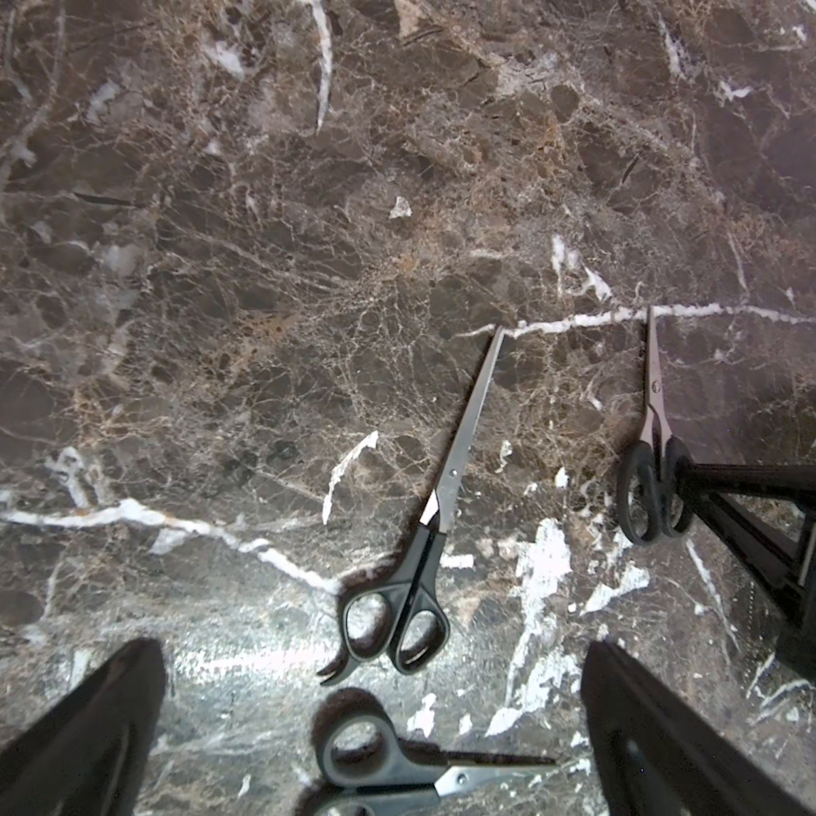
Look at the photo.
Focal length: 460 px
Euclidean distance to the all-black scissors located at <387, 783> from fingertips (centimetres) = 14.7
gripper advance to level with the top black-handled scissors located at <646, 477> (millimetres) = 143
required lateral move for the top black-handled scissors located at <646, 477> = right
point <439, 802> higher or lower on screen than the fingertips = lower
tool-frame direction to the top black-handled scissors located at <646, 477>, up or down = down
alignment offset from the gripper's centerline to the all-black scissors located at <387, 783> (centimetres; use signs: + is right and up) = 0.7, -13.9
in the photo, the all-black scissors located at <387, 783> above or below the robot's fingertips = below
